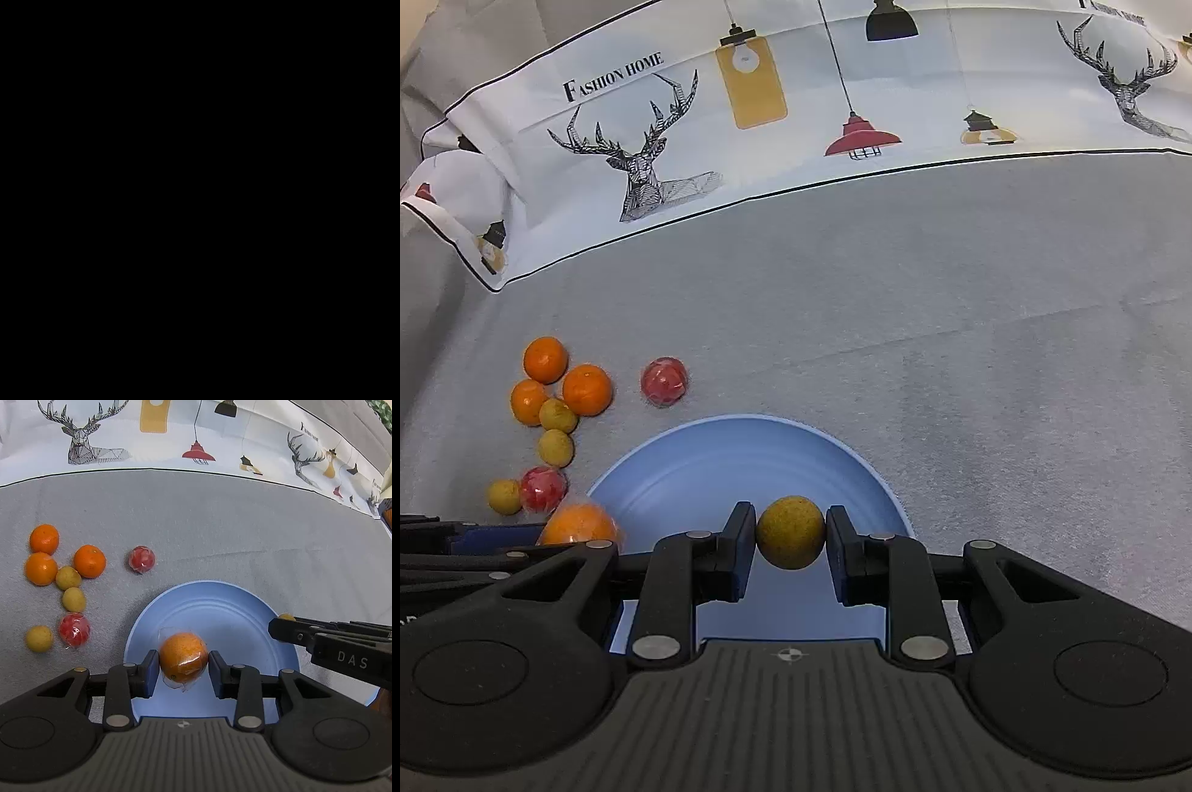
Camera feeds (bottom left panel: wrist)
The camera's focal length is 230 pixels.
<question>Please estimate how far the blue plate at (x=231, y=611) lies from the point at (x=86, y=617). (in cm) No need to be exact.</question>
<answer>17 centimeters</answer>
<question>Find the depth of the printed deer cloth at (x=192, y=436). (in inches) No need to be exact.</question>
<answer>17 inches</answer>
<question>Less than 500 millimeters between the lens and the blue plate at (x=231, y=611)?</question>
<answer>yes</answer>
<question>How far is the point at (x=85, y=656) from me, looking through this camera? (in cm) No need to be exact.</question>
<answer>20 centimeters</answer>
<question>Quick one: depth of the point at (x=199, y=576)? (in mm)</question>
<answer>289 millimeters</answer>
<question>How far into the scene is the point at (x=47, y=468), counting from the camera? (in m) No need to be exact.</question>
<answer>0.29 meters</answer>
